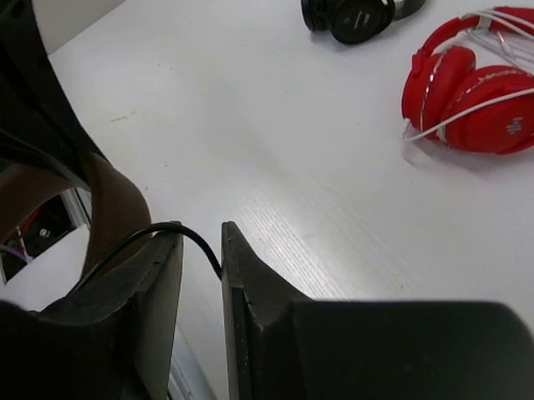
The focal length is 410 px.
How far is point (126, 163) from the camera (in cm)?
55.2
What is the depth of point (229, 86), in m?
0.557
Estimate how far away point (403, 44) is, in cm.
49.8
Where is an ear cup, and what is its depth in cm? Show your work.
Pixel: (435, 76)
Edges: (408, 118), (454, 46)
Apparent span = √((454 − 408)² + (118 − 46)²) = 85 px
Physical span ≈ 7.7 cm
Distance = focal length × physical span / apparent span = 410 × 7.7 / 85 = 37.1 cm
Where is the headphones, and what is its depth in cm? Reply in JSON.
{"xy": [355, 10], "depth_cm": 48.3}
